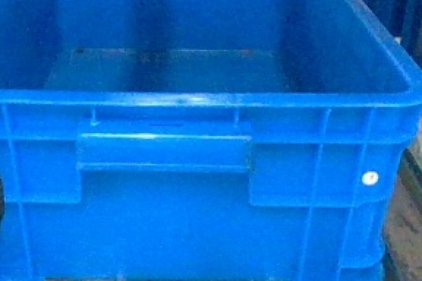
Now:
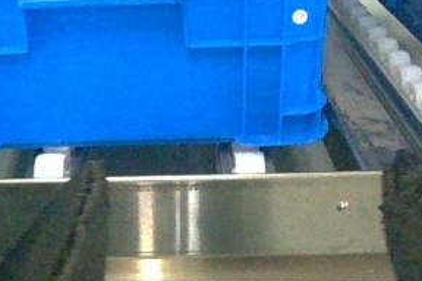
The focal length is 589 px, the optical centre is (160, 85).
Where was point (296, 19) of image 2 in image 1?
[366, 180]
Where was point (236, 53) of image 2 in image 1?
[300, 211]
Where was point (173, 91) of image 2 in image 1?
[230, 241]
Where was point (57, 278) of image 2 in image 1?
on the gripper
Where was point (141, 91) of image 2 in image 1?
[196, 239]
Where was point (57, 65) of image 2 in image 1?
[110, 213]
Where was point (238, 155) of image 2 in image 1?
out of view
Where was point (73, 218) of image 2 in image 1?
on the gripper
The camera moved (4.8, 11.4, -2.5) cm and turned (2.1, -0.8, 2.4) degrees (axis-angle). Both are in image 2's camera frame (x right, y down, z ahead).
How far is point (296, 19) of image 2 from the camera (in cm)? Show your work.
Same point in image 1: (366, 180)
Lens distortion: small
Without the rotation = (366, 180) rotated by (-2.1, 0.8, -2.4) degrees = (381, 194)
Shift in y = 194 - 19 = 175 px
Pixels from centre = 194 - 85 = 109 px
Depth = (focal length · move down - pixels from centre · move ahead) / shift = (589 · 11.4 - 109 · (-2.5)) / 175 = (6714.6 - (-272.5)) / 175 = 6987.1 / 175 = 39.9 cm
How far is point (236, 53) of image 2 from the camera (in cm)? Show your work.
Same point in image 1: (300, 211)
Lens distortion: small
Without the rotation = (300, 211) rotated by (-2.1, 0.8, -2.4) degrees = (316, 228)
Shift in y = 228 - 53 = 175 px
Pixels from centre = 228 - 85 = 143 px
Depth = (focal length · move down - pixels from centre · move ahead) / shift = (589 · 11.4 - 143 · (-2.5)) / 175 = (6714.6 - (-357.5)) / 175 = 7072.1 / 175 = 40.4 cm
